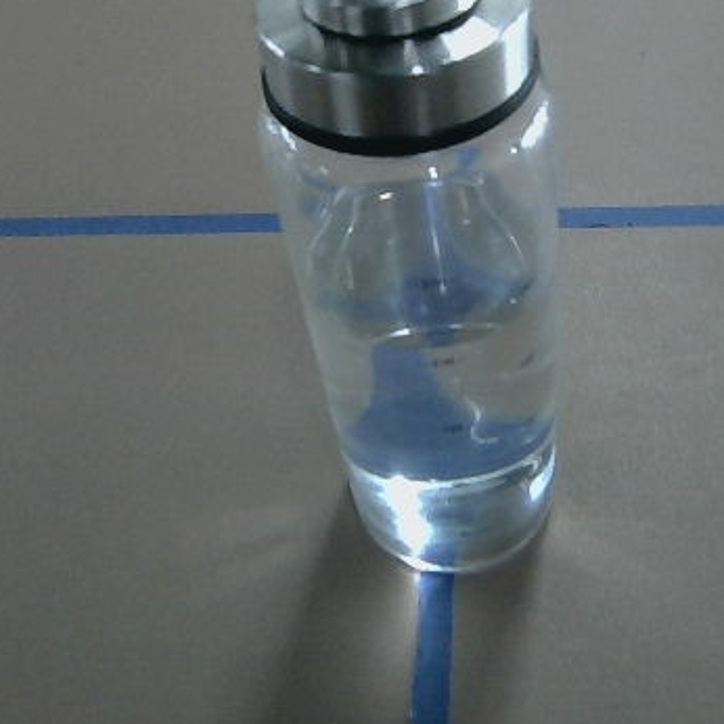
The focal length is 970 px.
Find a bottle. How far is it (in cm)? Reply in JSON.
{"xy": [406, 122], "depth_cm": 16.6}
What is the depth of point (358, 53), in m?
0.164
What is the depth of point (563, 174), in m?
0.380
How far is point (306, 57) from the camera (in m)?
0.164
